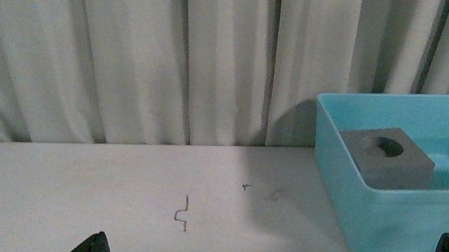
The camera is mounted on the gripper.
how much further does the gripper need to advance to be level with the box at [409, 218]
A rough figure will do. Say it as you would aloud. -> two hundred thirty-eight millimetres
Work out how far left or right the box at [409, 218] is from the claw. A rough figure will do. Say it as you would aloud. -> right one hundred seventy-four millimetres
